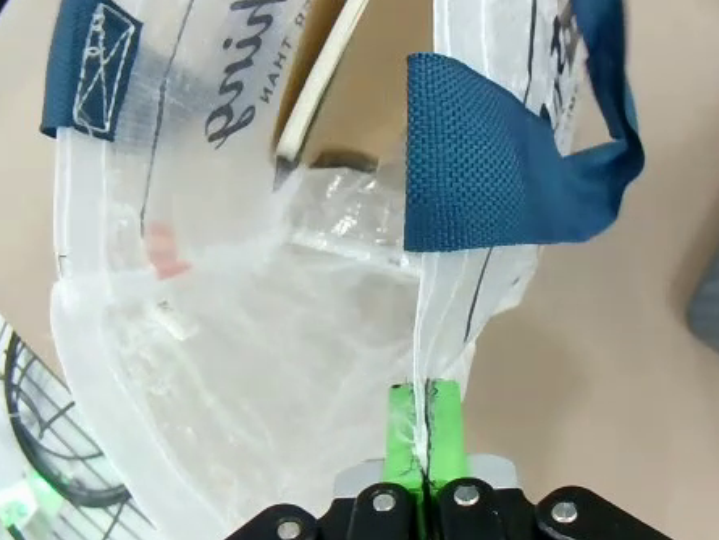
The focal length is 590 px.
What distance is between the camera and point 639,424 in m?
0.363

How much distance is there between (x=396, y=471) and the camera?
4.53 inches

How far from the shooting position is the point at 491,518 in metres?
0.094

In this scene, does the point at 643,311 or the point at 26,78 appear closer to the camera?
the point at 643,311

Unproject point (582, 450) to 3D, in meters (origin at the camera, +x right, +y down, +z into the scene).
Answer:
(0.153, 0.125, 0.370)

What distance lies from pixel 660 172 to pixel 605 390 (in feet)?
0.522

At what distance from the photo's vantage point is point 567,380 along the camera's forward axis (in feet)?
1.234

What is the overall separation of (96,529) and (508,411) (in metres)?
0.502

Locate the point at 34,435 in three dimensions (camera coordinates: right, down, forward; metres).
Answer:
(-0.392, 0.193, 0.607)

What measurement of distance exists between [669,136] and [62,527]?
29.42 inches

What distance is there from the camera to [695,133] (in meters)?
0.367

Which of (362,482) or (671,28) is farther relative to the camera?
(671,28)

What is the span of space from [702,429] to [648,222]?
153 mm

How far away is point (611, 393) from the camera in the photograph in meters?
0.369

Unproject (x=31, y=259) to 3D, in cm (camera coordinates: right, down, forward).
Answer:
(-29.9, -1.1, 47.5)

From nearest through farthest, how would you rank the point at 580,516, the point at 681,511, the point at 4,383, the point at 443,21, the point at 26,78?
the point at 580,516
the point at 443,21
the point at 681,511
the point at 26,78
the point at 4,383

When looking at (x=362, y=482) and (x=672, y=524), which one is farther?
(x=672, y=524)

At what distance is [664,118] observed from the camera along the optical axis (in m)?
0.372

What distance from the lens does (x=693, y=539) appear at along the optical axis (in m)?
0.347

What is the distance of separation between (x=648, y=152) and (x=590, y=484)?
23.9cm

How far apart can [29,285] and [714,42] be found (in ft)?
1.995

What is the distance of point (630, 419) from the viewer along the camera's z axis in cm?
36.5

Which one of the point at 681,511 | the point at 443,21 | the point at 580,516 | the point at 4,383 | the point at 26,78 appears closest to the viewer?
the point at 580,516
